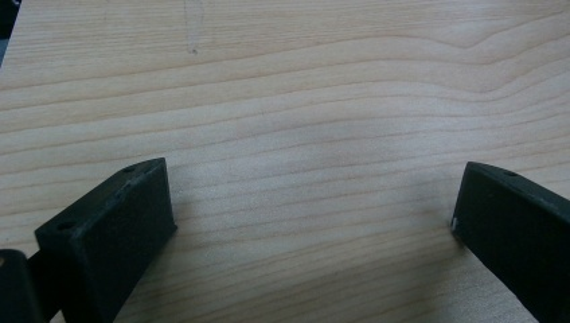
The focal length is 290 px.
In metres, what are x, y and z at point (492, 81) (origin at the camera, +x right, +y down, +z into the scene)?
(0.090, -0.035, 0.125)

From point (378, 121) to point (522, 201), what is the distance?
0.194 ft

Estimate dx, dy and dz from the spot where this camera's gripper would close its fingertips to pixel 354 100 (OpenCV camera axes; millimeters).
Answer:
(19, -33, 7)

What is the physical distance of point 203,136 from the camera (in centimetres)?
11.3

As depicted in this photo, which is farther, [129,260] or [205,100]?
[205,100]

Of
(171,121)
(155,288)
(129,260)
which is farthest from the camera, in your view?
(171,121)

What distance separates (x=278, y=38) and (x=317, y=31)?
0.062 feet

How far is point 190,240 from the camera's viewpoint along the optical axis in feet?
0.318

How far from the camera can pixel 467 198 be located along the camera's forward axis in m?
0.082

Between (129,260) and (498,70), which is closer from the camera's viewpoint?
(129,260)

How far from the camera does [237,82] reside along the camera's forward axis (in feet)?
0.406

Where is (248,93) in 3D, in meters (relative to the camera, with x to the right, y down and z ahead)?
(-0.015, -0.028, 0.121)

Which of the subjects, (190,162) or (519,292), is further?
(190,162)

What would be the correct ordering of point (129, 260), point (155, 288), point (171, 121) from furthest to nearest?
point (171, 121) > point (155, 288) > point (129, 260)

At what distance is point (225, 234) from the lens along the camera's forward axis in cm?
9.8

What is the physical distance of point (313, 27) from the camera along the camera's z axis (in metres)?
0.137

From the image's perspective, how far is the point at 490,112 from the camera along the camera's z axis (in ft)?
0.390

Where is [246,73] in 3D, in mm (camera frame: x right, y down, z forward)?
(-17, -38, 126)

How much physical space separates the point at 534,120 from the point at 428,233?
0.070 metres

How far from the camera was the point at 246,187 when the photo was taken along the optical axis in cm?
10.4

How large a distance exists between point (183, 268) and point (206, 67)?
0.082m

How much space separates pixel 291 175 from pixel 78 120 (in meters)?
0.087

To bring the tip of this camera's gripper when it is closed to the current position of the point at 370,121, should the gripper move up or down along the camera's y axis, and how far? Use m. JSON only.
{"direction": "up", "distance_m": 0.023}

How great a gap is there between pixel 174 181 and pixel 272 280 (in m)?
0.049

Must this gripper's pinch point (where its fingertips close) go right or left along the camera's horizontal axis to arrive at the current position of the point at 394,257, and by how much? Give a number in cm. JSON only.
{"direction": "right", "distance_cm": 2.6}

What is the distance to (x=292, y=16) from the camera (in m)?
0.140

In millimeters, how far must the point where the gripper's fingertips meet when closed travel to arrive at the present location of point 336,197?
14
